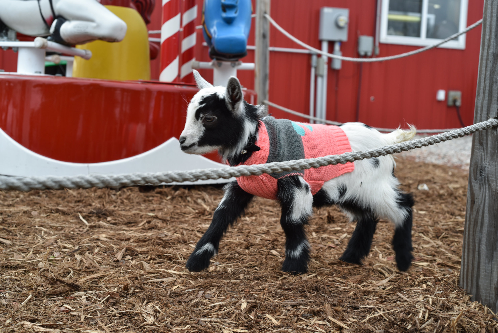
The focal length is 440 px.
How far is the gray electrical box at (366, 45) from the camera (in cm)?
832.0
